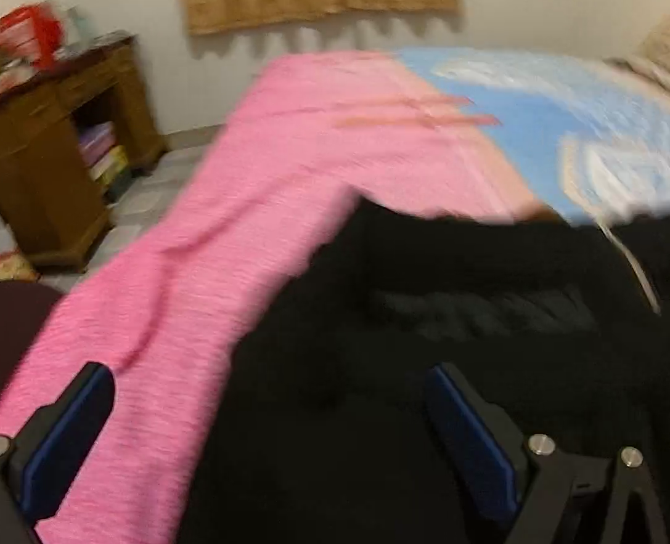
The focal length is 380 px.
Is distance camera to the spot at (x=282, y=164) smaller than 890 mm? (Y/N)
Y.

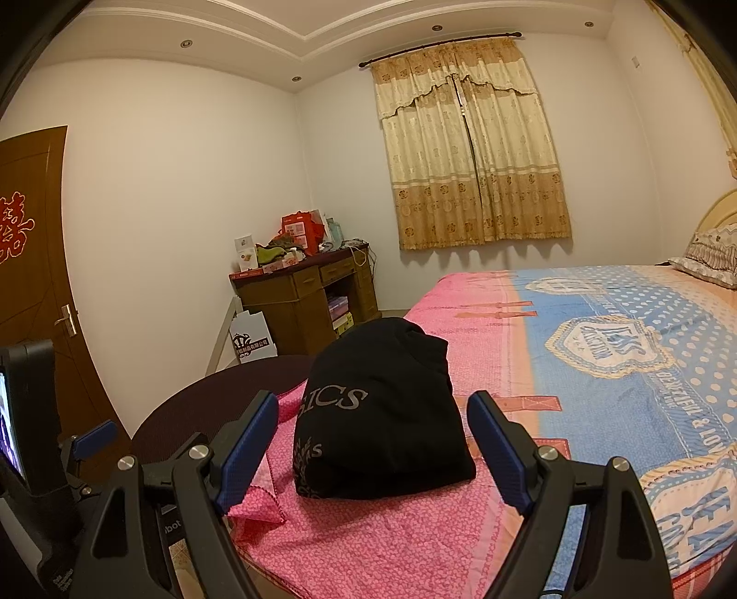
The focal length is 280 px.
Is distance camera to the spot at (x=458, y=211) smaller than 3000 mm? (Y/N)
Y.

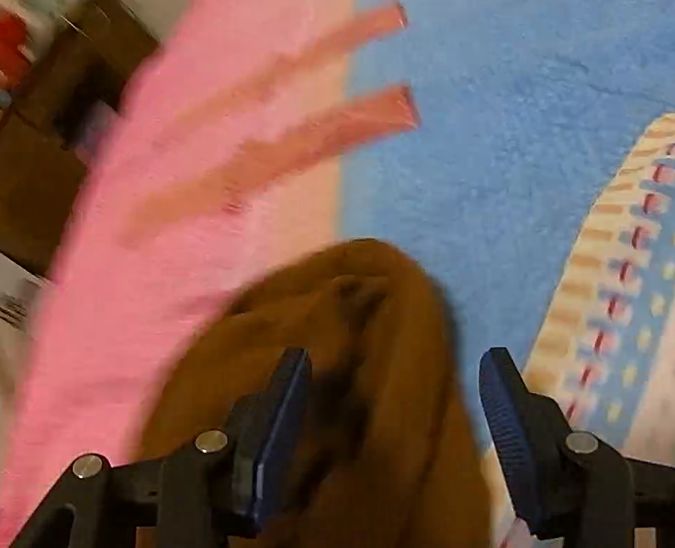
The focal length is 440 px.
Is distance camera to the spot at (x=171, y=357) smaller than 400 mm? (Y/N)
Y.

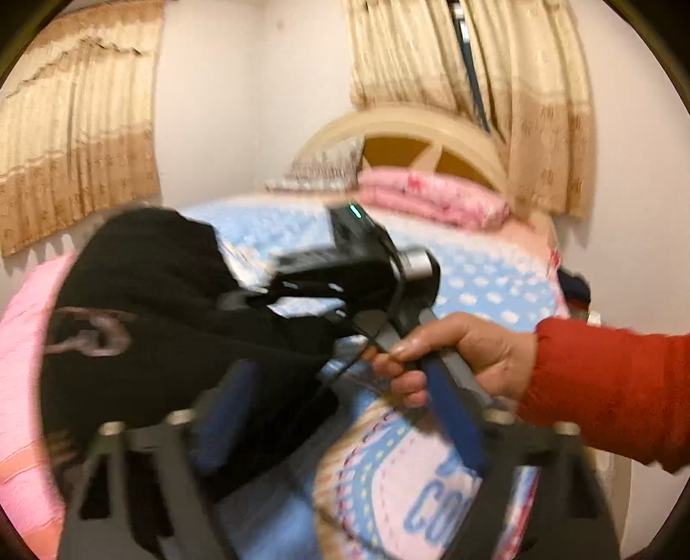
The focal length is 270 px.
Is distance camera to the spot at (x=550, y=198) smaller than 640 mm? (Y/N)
N.

